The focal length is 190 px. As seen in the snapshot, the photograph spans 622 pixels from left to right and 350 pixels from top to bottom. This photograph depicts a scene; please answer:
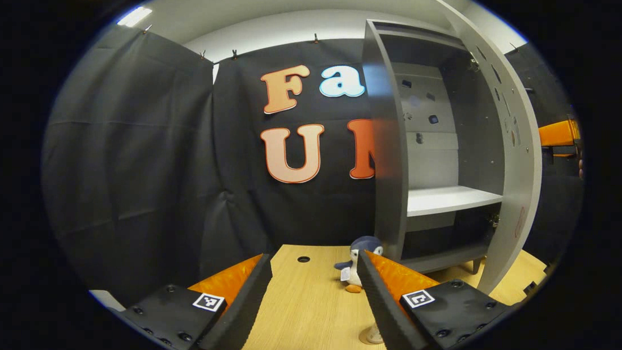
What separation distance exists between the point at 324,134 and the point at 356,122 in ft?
0.559

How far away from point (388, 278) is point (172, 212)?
79.9 cm

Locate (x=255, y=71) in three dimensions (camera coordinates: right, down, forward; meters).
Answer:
(-0.332, -0.702, 0.887)

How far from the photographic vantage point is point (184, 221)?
2.069ft

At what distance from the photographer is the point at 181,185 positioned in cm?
64.4

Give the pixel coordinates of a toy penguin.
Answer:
(354, 277)

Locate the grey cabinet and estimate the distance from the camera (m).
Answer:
[436, 138], 0.576 m

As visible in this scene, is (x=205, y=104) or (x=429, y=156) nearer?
(x=429, y=156)

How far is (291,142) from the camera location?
2.875 feet

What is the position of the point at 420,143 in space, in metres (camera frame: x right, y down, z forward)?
(0.416, -0.135, 0.591)

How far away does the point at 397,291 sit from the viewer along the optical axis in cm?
7.6

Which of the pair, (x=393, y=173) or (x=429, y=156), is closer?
(x=393, y=173)

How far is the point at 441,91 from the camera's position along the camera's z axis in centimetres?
56.2

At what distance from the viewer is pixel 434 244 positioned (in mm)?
474

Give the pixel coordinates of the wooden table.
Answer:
(311, 307)

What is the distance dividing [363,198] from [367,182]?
0.088m

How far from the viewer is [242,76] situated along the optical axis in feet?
2.923

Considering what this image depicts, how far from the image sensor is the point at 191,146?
0.718 meters

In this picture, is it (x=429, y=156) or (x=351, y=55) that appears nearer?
(x=429, y=156)

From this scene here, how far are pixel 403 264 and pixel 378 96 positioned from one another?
57.5 centimetres
